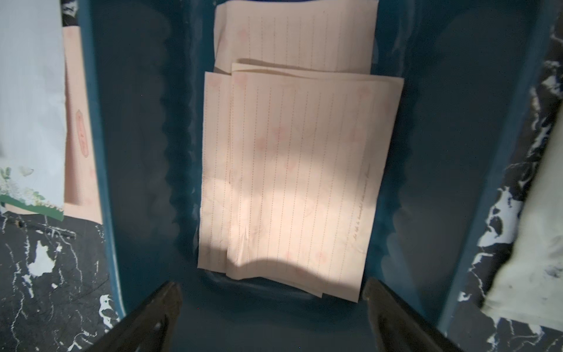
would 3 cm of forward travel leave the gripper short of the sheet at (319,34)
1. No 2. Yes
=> 2
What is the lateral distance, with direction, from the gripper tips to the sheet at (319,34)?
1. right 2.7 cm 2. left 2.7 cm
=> 1
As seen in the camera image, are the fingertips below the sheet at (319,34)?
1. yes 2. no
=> 1
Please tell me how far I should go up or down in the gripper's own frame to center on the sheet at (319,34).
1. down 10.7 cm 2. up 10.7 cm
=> 2
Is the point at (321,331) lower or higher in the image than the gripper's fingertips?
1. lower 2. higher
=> 1
